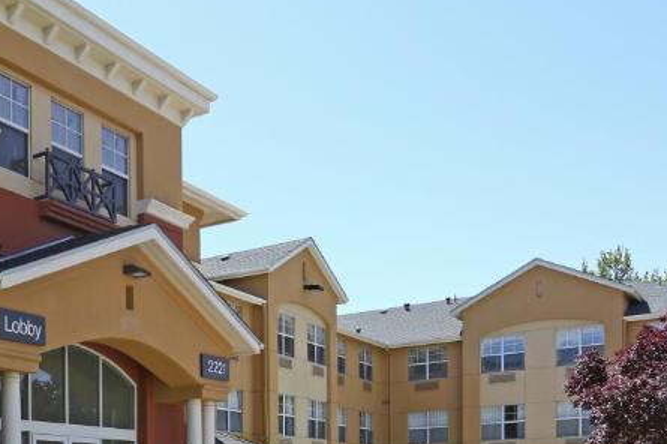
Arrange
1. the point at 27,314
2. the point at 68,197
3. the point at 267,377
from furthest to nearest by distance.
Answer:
1. the point at 267,377
2. the point at 68,197
3. the point at 27,314

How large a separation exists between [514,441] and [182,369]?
28.2 m

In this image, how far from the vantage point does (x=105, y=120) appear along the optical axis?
19.7 metres

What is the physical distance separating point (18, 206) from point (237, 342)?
16.3 ft

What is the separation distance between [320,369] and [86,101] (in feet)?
77.1

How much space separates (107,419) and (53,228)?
336cm

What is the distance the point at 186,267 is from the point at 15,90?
4.04m

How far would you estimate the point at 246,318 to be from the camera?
36404mm

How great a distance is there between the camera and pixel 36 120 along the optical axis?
58.9ft

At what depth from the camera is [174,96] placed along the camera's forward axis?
21251 millimetres

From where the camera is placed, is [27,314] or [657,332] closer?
[27,314]

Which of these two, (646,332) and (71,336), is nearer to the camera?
(71,336)

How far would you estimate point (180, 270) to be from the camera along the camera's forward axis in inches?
708

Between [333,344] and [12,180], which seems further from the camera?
[333,344]

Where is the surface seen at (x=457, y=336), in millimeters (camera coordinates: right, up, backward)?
(5035, -4745, -46023)

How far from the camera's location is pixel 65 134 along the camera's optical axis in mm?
18728

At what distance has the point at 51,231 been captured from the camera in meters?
17.8

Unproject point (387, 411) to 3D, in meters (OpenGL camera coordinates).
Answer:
(2.30, -8.19, -47.63)

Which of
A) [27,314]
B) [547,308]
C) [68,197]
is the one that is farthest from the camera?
[547,308]

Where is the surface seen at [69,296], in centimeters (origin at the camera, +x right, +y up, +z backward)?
(-387, -108, -1576)

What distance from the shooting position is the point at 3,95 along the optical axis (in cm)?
1733

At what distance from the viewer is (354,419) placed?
44790 millimetres

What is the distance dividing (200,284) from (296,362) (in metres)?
21.0
